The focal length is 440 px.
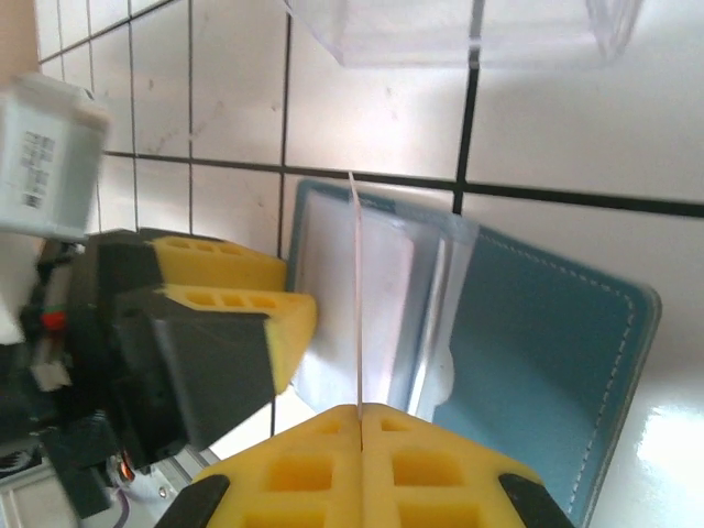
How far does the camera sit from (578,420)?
122 mm

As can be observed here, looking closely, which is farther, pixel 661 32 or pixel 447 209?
pixel 447 209

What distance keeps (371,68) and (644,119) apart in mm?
98

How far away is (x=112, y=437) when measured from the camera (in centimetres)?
13.2

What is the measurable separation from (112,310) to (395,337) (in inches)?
3.97

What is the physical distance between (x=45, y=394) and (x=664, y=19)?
189 millimetres

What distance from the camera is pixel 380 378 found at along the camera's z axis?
16.6 cm

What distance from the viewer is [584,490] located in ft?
0.40

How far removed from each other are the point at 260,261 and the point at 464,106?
0.372ft

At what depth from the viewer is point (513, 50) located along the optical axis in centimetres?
12.9

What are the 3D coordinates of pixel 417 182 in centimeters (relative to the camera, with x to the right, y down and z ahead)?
(2.4, -3.2, 15.9)

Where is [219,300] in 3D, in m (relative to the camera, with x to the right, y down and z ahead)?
(-0.047, 0.012, 0.156)

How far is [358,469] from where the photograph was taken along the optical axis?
6.4 cm

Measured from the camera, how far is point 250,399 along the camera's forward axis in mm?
160

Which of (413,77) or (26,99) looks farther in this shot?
(413,77)

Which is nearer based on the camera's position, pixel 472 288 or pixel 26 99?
pixel 26 99

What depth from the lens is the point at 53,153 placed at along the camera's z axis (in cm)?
11.9
